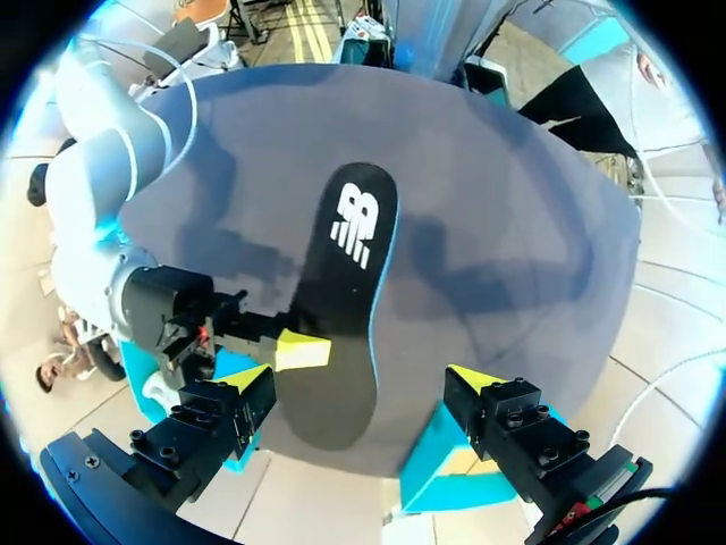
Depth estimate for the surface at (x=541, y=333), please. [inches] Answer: ~16.4 inches
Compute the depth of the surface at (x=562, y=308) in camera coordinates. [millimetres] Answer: ~404 millimetres
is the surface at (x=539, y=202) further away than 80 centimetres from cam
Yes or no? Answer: no
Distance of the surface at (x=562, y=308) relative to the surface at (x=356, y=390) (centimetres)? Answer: ~52.4 centimetres
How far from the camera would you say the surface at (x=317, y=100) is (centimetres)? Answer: ~36.4 centimetres
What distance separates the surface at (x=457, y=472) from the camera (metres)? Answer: ~0.493 metres
